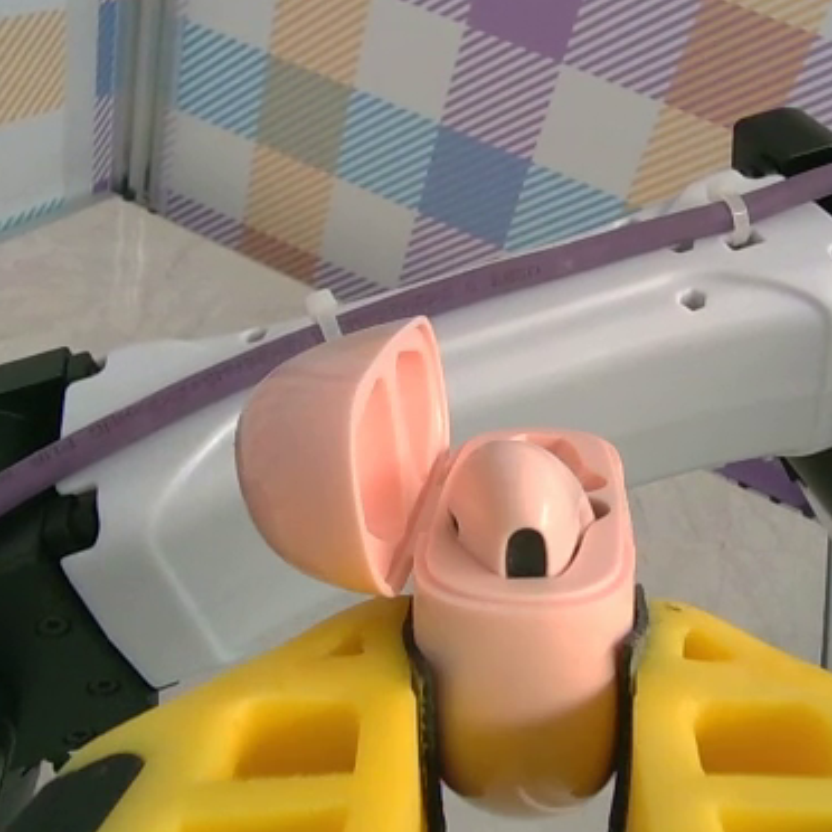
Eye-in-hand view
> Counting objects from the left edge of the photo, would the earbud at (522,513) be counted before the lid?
No.
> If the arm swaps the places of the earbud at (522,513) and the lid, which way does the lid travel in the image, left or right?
Right.
